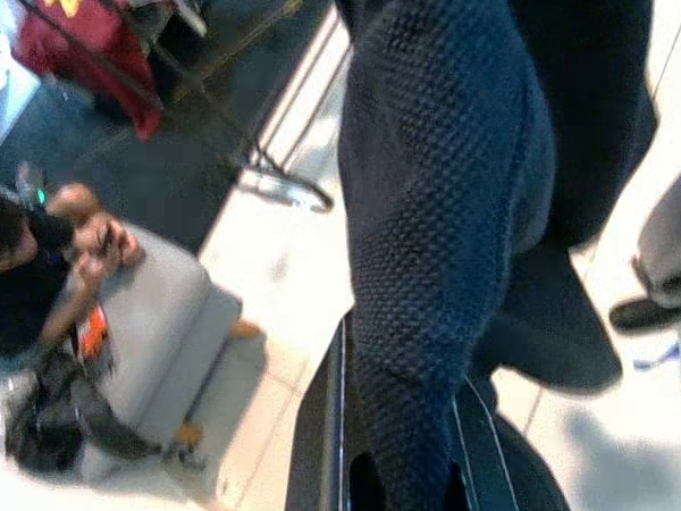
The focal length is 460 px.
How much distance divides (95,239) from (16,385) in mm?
407

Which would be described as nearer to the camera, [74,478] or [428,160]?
[428,160]

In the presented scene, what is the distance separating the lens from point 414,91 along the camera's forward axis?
62 mm

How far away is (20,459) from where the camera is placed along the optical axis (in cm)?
92.7

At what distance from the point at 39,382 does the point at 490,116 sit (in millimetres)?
1170

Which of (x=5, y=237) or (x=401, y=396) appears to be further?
(x=5, y=237)

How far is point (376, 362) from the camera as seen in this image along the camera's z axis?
0.063 metres

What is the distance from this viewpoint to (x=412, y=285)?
0.062 metres

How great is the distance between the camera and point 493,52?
6.2 cm

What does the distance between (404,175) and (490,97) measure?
0.051ft

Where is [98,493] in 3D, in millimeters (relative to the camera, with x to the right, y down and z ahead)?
(-507, 498, 969)

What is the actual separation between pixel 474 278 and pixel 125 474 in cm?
123.7

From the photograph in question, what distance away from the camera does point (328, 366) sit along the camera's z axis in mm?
78

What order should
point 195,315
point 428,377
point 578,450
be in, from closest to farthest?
point 428,377
point 578,450
point 195,315

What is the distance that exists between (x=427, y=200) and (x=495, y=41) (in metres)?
0.027

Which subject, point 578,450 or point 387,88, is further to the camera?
point 578,450

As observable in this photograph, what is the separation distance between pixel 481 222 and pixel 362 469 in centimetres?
3.8

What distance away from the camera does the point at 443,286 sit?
61mm

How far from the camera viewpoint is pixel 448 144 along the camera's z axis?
2.42 inches

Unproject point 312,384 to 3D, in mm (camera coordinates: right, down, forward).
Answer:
(-5, 23, 83)

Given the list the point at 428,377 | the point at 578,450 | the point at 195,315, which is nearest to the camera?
the point at 428,377

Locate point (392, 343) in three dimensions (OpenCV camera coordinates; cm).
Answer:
(0.7, 1.2, 6.2)

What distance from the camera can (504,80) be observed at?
0.202 ft
